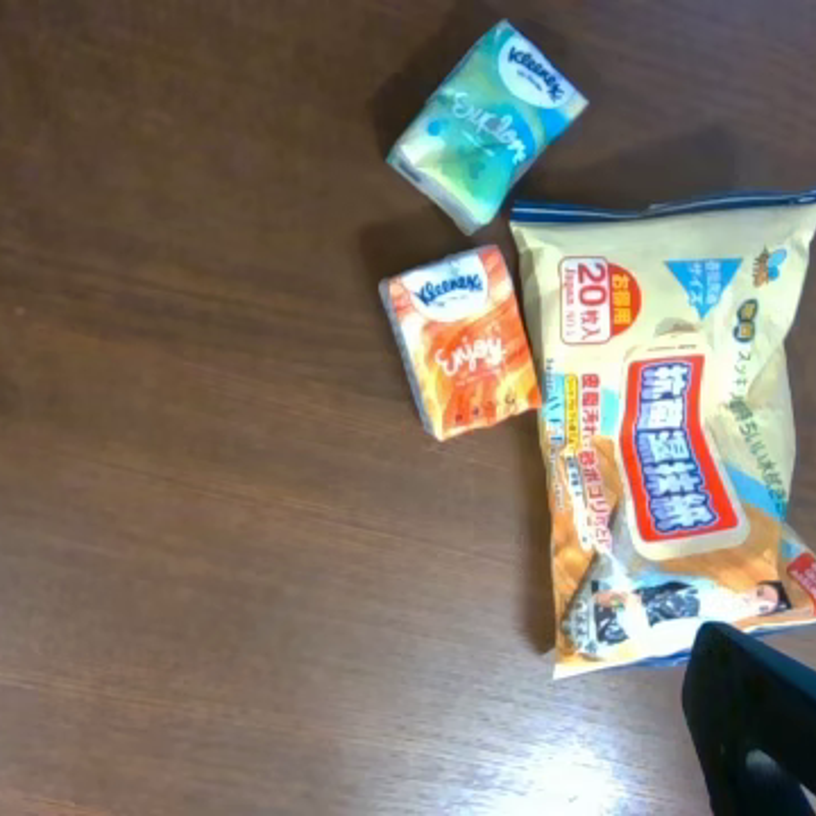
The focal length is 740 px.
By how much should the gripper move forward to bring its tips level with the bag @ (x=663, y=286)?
Around 240 millimeters
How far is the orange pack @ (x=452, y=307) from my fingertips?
Around 234 millimeters
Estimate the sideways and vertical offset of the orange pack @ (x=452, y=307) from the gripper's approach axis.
51 millimeters to the right, then 26 millimeters down
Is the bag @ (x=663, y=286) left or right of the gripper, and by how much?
144 millimeters to the right
